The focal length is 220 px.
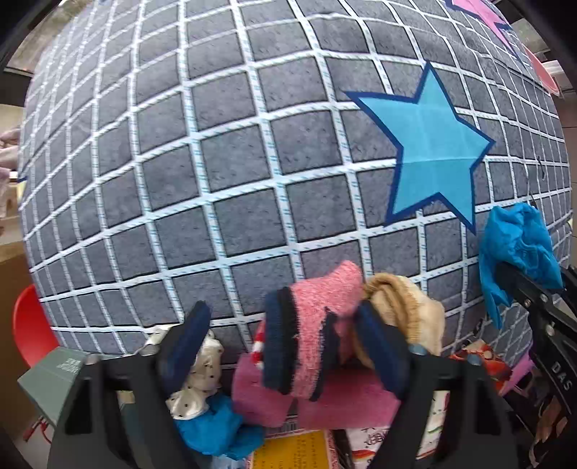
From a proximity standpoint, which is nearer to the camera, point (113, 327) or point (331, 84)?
point (331, 84)

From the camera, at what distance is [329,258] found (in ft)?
0.51

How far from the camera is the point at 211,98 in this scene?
0.13 meters

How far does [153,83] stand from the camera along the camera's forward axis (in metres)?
0.12

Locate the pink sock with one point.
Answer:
(317,324)

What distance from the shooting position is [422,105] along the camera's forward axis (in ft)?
0.41

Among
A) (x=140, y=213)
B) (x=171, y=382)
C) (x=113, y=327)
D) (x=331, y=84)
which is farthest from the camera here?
(x=113, y=327)

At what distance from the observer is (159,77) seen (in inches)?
4.86

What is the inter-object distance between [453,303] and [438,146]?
0.14 metres

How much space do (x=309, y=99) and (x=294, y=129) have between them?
1.03 inches

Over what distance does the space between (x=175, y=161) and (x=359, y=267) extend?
0.520 ft

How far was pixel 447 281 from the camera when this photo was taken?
15.8 centimetres

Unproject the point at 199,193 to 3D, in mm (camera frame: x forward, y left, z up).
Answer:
(148, 59, 37)

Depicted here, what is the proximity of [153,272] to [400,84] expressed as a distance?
0.26m

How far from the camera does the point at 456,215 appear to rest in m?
0.14

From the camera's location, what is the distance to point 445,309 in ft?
0.54

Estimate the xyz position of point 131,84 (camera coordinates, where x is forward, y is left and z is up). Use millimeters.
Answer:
(123, 137, 145)

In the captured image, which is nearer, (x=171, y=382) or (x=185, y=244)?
(x=171, y=382)
